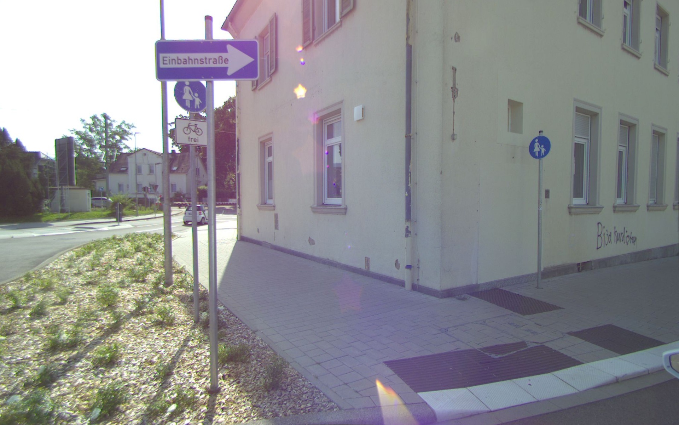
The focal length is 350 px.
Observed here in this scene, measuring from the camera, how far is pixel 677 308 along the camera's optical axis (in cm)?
526

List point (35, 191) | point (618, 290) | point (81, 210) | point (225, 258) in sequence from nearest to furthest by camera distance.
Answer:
point (618, 290), point (225, 258), point (35, 191), point (81, 210)

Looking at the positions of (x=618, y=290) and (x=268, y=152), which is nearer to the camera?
(x=618, y=290)

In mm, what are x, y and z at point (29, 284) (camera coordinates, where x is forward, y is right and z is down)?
(5862, -5256, 1115)

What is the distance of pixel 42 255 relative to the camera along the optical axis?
9635 mm

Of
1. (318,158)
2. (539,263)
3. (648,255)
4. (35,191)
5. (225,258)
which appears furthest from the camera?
(35,191)

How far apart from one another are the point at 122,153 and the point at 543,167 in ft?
255

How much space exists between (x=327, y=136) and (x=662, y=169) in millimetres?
11023

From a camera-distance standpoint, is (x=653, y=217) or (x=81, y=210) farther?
(x=81, y=210)

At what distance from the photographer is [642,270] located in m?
8.29

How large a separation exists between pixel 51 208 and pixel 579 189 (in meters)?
41.6

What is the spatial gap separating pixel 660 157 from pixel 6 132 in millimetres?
43834

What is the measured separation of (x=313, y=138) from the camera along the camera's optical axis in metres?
8.98

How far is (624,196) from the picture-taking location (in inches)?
392

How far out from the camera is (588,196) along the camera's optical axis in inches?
339

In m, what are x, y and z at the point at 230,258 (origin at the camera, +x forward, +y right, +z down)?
(9.55, -3.06, 1.14)

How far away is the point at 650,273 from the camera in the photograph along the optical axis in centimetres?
786

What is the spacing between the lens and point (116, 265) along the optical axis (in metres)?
7.98

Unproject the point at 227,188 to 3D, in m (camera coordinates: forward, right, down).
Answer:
(75.95, -25.01, -5.52)

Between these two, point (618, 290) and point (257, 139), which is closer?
point (618, 290)

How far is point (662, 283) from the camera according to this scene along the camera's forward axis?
6.82 m

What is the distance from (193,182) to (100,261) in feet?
210

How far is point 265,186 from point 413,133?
303 inches
